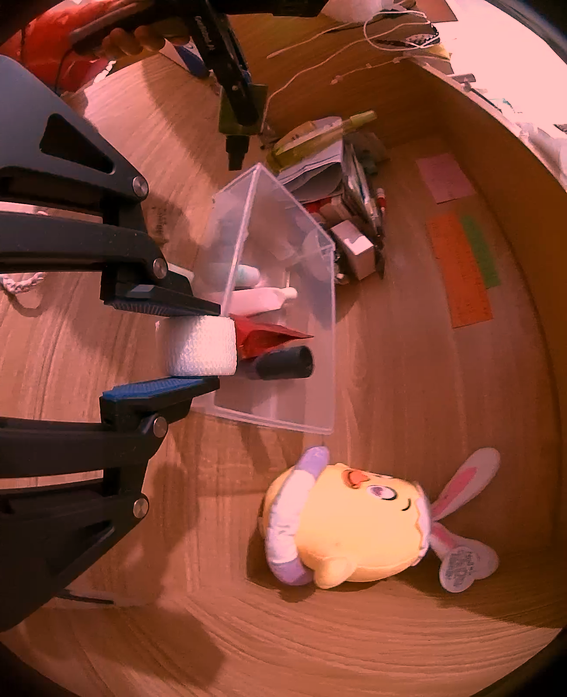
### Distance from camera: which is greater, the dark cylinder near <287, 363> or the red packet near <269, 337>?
The red packet

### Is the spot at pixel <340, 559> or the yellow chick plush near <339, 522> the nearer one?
The spot at pixel <340, 559>

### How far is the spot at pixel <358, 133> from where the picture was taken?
Approx. 15.2 inches

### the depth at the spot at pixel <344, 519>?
Approx. 7.5 inches

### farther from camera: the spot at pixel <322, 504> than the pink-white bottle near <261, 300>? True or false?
False

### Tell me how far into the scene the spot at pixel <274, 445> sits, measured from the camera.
Approx. 12.0 inches

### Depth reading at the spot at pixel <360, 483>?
Approx. 9.0 inches

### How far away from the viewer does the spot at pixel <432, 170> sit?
Approx. 15.5 inches

